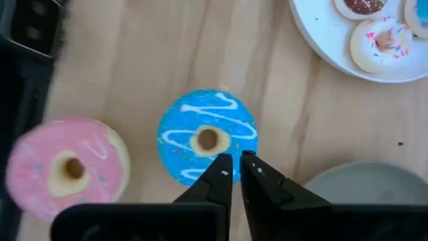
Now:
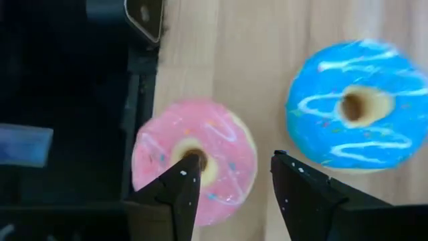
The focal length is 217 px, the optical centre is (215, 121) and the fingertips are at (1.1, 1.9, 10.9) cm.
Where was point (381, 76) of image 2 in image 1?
[224, 121]
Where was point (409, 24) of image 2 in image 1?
[263, 80]
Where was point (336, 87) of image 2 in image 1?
[191, 125]
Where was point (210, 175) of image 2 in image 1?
[84, 182]
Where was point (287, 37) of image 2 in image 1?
[173, 72]
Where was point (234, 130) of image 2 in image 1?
[107, 149]
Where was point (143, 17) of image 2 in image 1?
[31, 37]
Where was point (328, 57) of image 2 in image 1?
[190, 101]
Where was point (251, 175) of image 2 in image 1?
[118, 186]
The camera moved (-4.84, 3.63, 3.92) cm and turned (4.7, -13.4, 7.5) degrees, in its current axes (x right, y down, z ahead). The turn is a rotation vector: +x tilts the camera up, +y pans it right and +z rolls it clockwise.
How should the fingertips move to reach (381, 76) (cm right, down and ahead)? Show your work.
Match in image 1: (224, 121)
Lens distortion: small
Without the rotation = (224, 121) rotated by (-4.7, 13.4, -7.5) degrees = (277, 135)
Parallax in x = 277 - 381 = -104 px
Pixels from centre = 277 - 215 = 62 px
Depth = (focal length * move right - pixels from centre * move ahead) / parallax = (217 * (-4.84) - 62 * 3.92) / (-104) = (-1050.28 - 243.04) / (-104) = -1293.32 / (-104) = 12.4 cm
Right of the camera = (x - centre x) * depth / focal length = (381 - 215) * 12.4 / 217 = 9.5 cm
Down from the camera = (y - centre y) * depth / focal length = (76 - 121) * 12.4 / 217 = -2.6 cm
Offset = (right, down, depth) - fingertips = (9.5, -2.6, 12.4) - (1.1, 1.9, 10.9) = (8.4, -4.5, 1.5) cm
If I closed now, would that point be between the fingertips? no
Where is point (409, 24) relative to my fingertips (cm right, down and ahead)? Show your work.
Match in image 1: (263, 80)
Lens distortion: small
Without the rotation = (263, 80) rotated by (-4.7, 13.4, -7.5) degrees = (314, 86)
Parallax in x = 314 - 409 = -95 px
Pixels from centre = 314 - 215 = 99 px
Depth = (focal length * move right - pixels from centre * move ahead) / parallax = (217 * (-4.84) - 99 * 3.92) / (-95) = (-1050.28 - 388.08) / (-95) = -1438.36 / (-95) = 15.1 cm
Right of the camera ≈ 13.7 cm
Down from the camera ≈ -6.9 cm
Offset = (right, down, depth) - fingertips = (13.7, -6.9, 15.1) - (1.1, 1.9, 10.9) = (12.6, -8.8, 4.2) cm
If I closed now, would that point be between the fingertips? no
